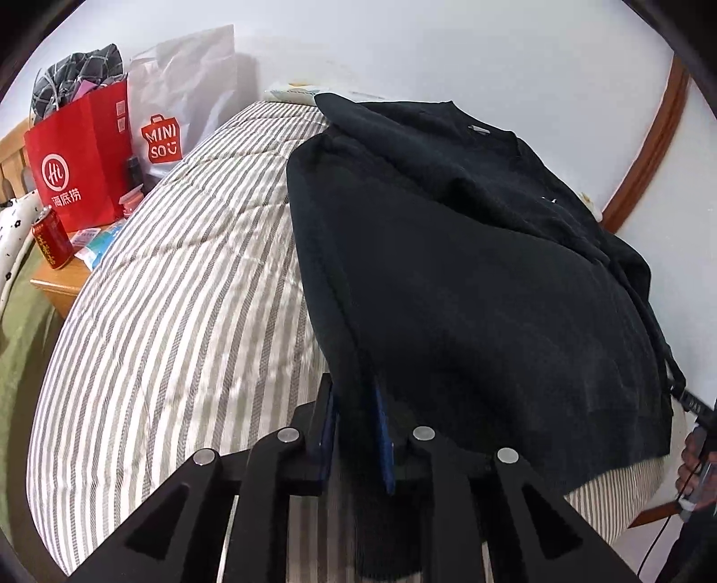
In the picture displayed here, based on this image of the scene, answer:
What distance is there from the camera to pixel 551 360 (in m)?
0.135

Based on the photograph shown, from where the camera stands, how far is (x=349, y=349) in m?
0.127

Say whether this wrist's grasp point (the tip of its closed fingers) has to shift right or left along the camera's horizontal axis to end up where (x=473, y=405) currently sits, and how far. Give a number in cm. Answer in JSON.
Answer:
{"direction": "right", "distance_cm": 6.0}

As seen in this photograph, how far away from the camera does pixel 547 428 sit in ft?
0.373

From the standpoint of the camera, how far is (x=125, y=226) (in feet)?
0.511

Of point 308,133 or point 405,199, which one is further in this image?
point 308,133

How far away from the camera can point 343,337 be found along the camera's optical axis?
0.426ft

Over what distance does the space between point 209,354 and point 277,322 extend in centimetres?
4.0

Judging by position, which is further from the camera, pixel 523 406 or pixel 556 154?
pixel 556 154

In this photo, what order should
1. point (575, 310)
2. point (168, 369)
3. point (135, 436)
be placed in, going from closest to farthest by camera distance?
point (135, 436) → point (168, 369) → point (575, 310)

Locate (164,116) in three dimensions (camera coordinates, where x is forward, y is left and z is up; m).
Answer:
(0.294, 0.325, 0.332)

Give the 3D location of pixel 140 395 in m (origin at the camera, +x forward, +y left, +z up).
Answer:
(0.099, 0.103, -0.041)

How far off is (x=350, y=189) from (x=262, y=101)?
0.392 metres

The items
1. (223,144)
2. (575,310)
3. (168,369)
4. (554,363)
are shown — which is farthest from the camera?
(223,144)

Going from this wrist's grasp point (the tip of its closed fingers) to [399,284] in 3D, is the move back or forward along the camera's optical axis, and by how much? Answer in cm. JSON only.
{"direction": "forward", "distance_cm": 2.3}

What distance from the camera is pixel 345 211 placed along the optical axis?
0.182 meters

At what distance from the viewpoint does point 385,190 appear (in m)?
0.202

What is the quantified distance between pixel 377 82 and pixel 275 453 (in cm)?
57.4

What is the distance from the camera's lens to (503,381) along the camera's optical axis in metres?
0.126

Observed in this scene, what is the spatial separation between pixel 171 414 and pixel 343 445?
3.15 inches

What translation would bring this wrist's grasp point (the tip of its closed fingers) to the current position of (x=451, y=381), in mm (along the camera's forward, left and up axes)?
(0, -49, -1)

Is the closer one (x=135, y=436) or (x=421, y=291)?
(x=135, y=436)

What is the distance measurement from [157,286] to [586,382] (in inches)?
10.82

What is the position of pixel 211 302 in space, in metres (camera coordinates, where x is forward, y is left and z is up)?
(0.138, 0.079, 0.005)

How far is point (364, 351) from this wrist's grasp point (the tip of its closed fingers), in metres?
0.016

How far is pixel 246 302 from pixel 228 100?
0.460m

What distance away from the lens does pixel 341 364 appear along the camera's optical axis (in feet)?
0.399
